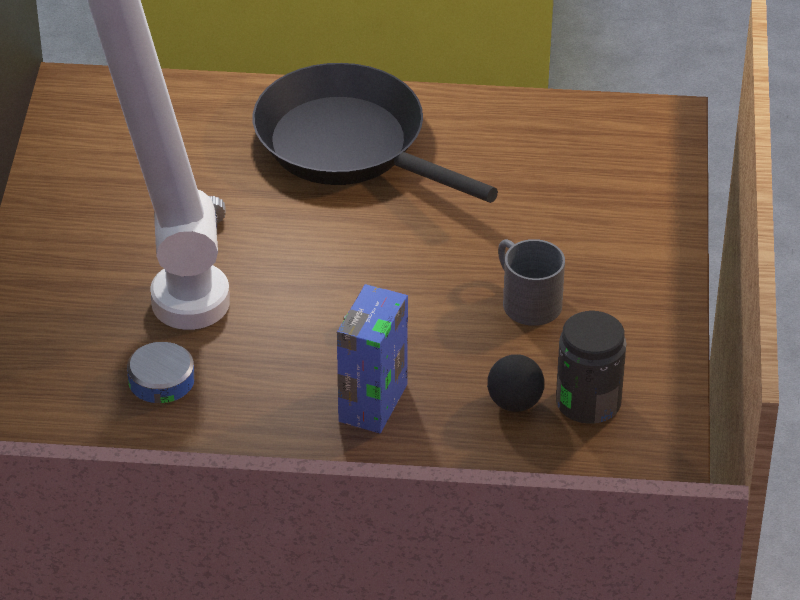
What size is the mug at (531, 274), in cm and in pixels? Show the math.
Physical span ≈ 11.3 cm
Opposite edges: (531, 239), (531, 325)
Span in the image = 325 − 239 = 86 px
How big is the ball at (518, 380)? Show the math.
Physical span ≈ 7.0 cm
Opposite edges: (496, 403), (535, 363)
Span in the image = √((535 − 496)² + (403 − 363)²) = 56 px
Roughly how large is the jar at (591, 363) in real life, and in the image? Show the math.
Physical span ≈ 14.3 cm
Opposite edges: (587, 422), (595, 311)
Span in the image = √((595 − 587)² + (422 − 311)²) = 111 px
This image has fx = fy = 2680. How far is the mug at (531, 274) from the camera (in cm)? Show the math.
Depth = focal length × physical span / span in the image = 2680 × 11.3 / 86 = 352.1 cm
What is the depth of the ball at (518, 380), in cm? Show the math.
Depth = focal length × physical span / span in the image = 2680 × 7.0 / 56 = 335.0 cm
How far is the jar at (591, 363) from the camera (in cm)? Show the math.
Depth = focal length × physical span / span in the image = 2680 × 14.3 / 111 = 345.3 cm
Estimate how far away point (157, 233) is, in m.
3.441
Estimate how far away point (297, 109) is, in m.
3.843
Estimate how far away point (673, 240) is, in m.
3.648
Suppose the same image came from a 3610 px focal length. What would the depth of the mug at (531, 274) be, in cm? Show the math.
Depth = focal length × physical span / span in the image = 3610 × 11.3 / 86 = 474.3 cm
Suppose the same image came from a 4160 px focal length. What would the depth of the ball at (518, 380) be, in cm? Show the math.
Depth = focal length × physical span / span in the image = 4160 × 7.0 / 56 = 520.0 cm
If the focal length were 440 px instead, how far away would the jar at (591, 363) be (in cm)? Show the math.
Depth = focal length × physical span / span in the image = 440 × 14.3 / 111 = 56.7 cm
